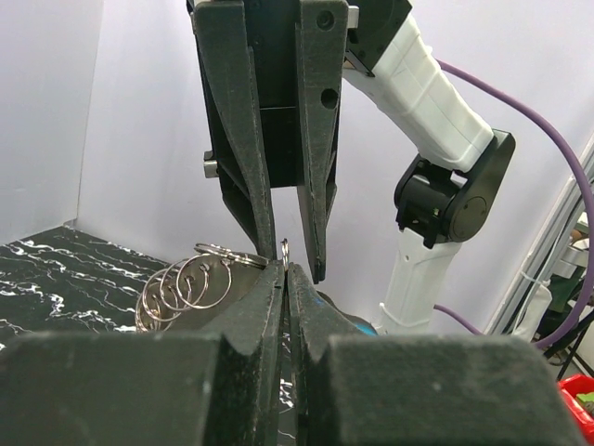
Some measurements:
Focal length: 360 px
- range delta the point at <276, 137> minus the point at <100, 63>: -24.0 inches
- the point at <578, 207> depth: 26.7 inches
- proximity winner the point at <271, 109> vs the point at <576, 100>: the point at <271, 109>
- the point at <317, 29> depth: 6.1 inches
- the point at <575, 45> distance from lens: 25.2 inches
